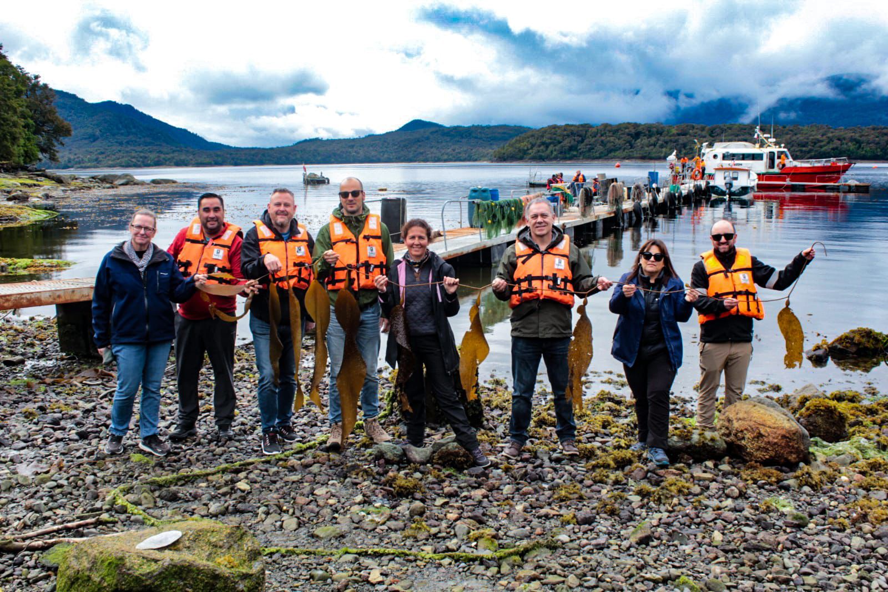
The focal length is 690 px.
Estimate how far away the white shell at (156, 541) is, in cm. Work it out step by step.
Edges: (136, 548), (182, 533)
Real span ≈ 21.5 cm
Span in pixels = sqrt((182 - 136)^2 + (548 - 533)^2) = 48 px
Depth = focal length * real span / span in pixels = 690 * 21.5 / 48 = 309.1 cm
